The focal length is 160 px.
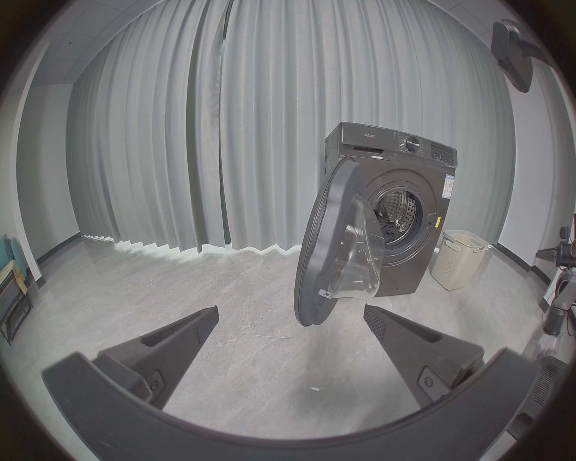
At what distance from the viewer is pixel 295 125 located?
0.94m

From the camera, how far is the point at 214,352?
0.52 metres

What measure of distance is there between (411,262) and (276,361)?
0.79m

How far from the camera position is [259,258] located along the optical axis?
3.942 feet

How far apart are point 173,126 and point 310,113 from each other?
3.045 feet

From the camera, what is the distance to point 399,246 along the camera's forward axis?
67.1cm

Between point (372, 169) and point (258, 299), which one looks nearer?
point (372, 169)

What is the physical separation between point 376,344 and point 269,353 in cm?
46.7

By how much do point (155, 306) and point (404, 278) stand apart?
4.651ft

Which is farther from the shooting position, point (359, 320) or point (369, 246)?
point (359, 320)

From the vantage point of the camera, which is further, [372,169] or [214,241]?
[214,241]

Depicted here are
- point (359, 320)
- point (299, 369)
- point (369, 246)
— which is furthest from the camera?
point (359, 320)

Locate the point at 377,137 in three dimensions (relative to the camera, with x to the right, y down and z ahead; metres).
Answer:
(0.336, -0.346, 0.477)

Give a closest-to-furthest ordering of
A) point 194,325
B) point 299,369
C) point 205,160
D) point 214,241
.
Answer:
point 194,325
point 299,369
point 205,160
point 214,241

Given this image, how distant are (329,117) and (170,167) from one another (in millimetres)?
1132

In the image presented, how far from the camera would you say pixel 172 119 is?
0.76 metres

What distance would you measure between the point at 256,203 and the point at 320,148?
1.970ft

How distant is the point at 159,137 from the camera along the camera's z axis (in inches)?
31.69

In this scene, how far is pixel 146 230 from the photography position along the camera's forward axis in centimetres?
111.9

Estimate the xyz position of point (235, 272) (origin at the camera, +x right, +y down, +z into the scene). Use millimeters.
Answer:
(-358, 291, 1031)

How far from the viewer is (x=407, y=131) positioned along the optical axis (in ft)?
2.85

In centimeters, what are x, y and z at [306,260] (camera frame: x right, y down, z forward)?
(3.0, 4.8, 24.0)

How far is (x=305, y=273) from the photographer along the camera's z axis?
9.58 inches
